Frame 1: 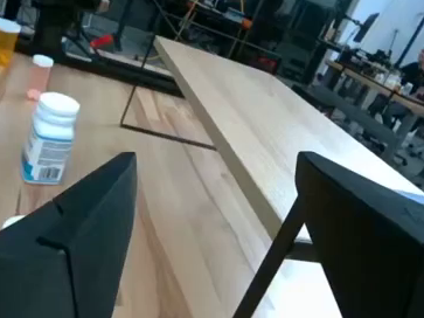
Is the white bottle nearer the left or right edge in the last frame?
left

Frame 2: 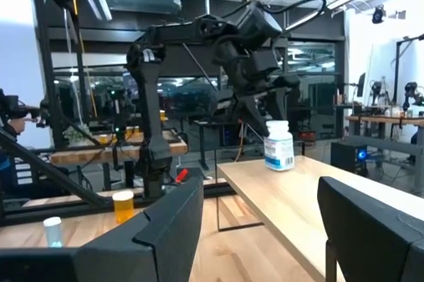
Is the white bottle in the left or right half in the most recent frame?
right

